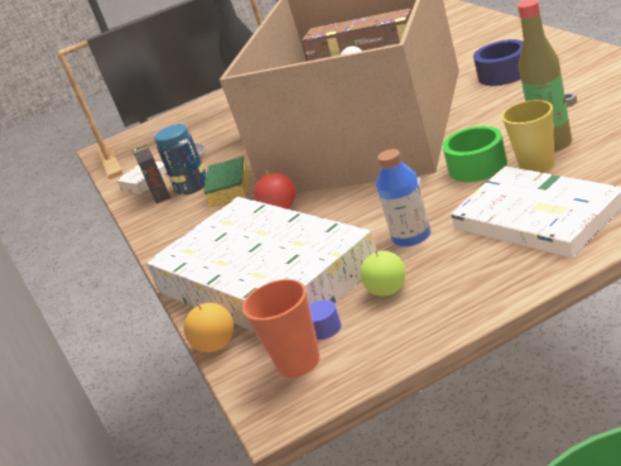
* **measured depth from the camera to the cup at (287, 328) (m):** 1.1
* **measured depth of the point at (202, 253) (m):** 1.3
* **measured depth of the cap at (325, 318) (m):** 1.1
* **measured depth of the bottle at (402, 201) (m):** 1.2
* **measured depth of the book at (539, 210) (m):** 1.2
